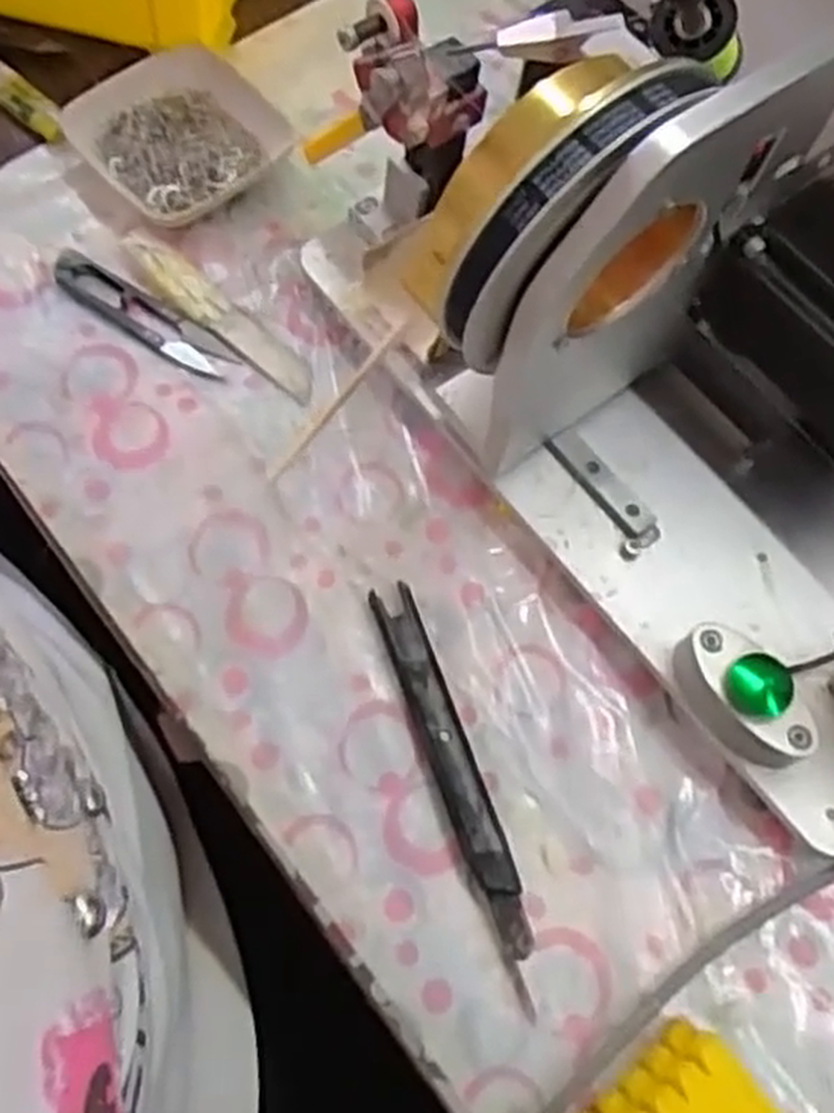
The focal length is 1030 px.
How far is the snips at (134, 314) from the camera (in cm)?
50.3
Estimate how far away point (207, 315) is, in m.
0.499
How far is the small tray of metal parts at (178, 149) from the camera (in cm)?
54.5
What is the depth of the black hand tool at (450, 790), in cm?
40.8
